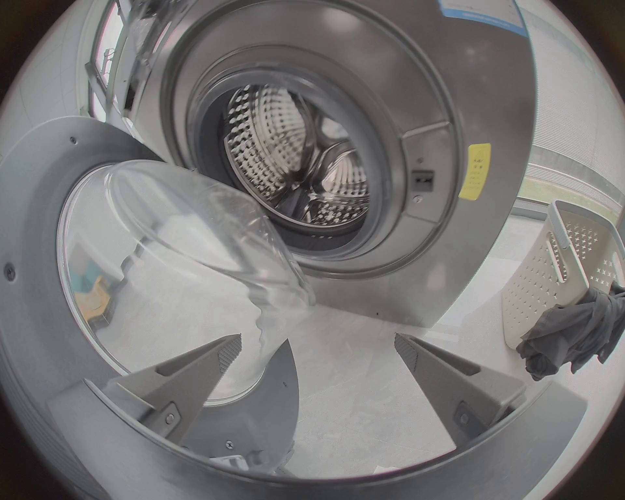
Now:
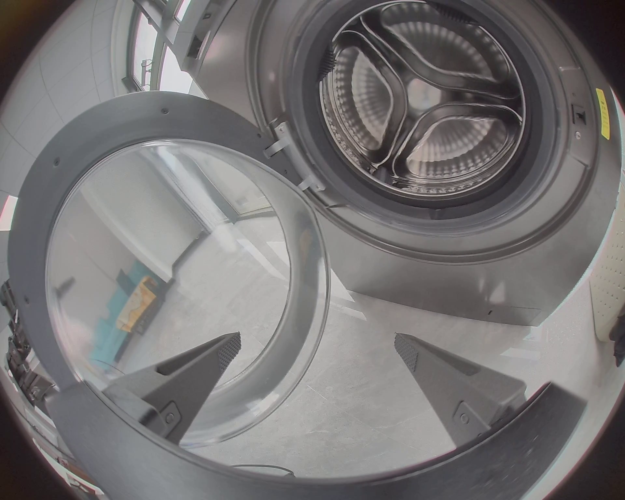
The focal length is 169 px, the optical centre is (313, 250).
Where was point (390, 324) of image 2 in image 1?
[306, 317]
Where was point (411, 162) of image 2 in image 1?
[326, 183]
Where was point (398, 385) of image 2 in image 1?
[310, 366]
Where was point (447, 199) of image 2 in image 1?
[323, 231]
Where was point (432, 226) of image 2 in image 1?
[306, 253]
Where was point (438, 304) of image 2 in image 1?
[339, 303]
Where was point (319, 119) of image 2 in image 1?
[223, 172]
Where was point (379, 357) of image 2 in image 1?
[297, 343]
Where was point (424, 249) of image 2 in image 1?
[310, 266]
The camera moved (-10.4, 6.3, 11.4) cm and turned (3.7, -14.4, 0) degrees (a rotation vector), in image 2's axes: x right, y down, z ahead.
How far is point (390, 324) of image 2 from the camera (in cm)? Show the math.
Match in image 1: (306, 317)
Lens distortion: too large to triangulate
Estimated depth ~ 44.0 cm
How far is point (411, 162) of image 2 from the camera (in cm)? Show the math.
Match in image 1: (326, 183)
Lens distortion: too large to triangulate
Estimated depth ~ 39.3 cm
